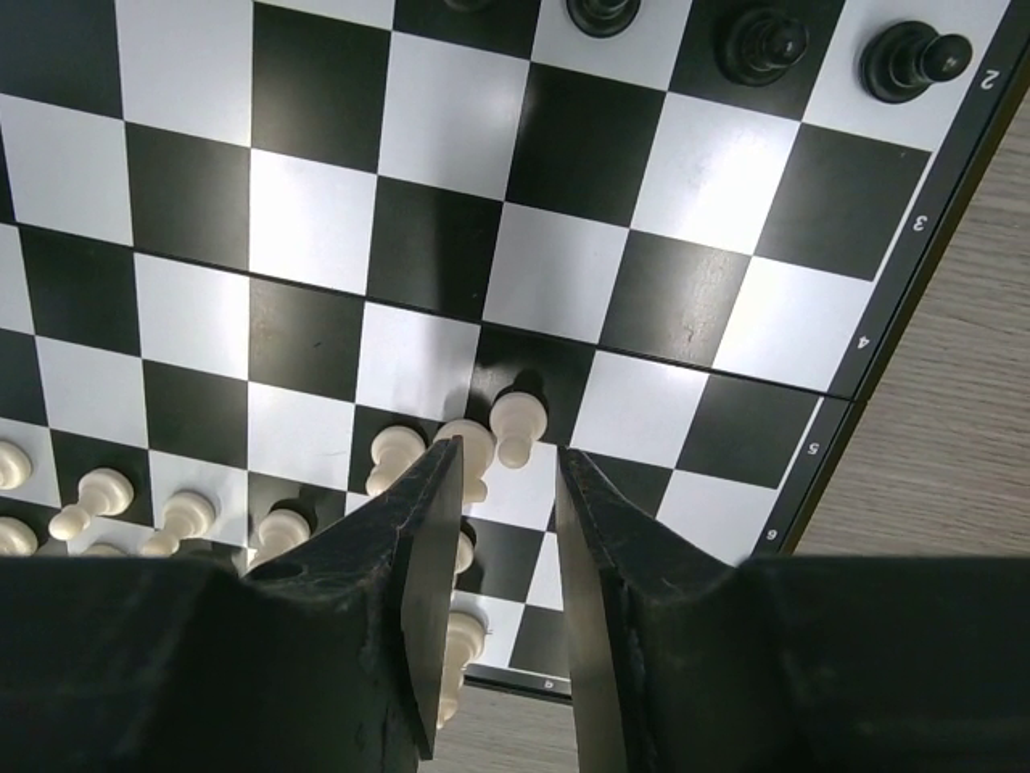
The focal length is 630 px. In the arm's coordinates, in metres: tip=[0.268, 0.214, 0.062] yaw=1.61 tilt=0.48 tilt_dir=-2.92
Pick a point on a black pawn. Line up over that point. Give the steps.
Black pawn: pixel (906, 57)
Spot straight below the gripper: (512, 431)
Gap right in the image ≈ 0.078 m
Gap up in the image ≈ 0.087 m
Image right, in the arm's axes = (cos(yaw), sin(yaw)) = (cos(1.61), sin(1.61)) = (-0.039, 0.999)
Image up, in the arm's axes = (-sin(yaw), cos(yaw)) = (-0.999, -0.039)
Move = gap right · image right + gap up · image up = 0.078 · (-0.039, 0.999) + 0.087 · (-0.999, -0.039) = (-0.090, 0.075) m
New position = tip + move = (0.268, 0.214) + (-0.090, 0.075) = (0.178, 0.289) m
Length of the move = √((-0.090)² + 0.075²) = 0.117 m
Lined up already (within 0.02 m)? 0.117 ≥ 0.02, so no
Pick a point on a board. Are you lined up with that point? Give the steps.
Board: pixel (301, 226)
Spot straight below the gripper: (512, 431)
Gap right in the image ≈ -0.055 m
Gap up in the image ≈ 0.049 m
Image right, in the arm's axes = (cos(yaw), sin(yaw)) = (cos(1.61), sin(1.61)) = (-0.039, 0.999)
Image up, in the arm's axes = (-sin(yaw), cos(yaw)) = (-0.999, -0.039)
Move = gap right · image right + gap up · image up = -0.055 · (-0.039, 0.999) + 0.049 · (-0.999, -0.039) = (-0.047, -0.057) m
New position = tip + move = (0.268, 0.214) + (-0.047, -0.057) = (0.221, 0.157) m
Length of the move = √((-0.047)² + (-0.057)²) = 0.074 m
Lined up (within 0.02 m)? 0.074 ≥ 0.02, so no
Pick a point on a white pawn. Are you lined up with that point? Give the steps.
White pawn: pixel (105, 491)
Spot straight below the gripper: (512, 431)
Gap right in the image ≈ -0.128 m
Gap up in the image ≈ -0.032 m
Image right, in the arm's axes = (cos(yaw), sin(yaw)) = (cos(1.61), sin(1.61)) = (-0.039, 0.999)
Image up, in the arm's axes = (-sin(yaw), cos(yaw)) = (-0.999, -0.039)
Move = gap right · image right + gap up · image up = -0.128 · (-0.039, 0.999) + (-0.032) · (-0.999, -0.039) = (0.037, -0.127) m
New position = tip + move = (0.268, 0.214) + (0.037, -0.127) = (0.305, 0.087) m
Length of the move = √(0.037² + (-0.127)²) = 0.132 m
Lined up (within 0.02 m)? 0.132 ≥ 0.02, so no
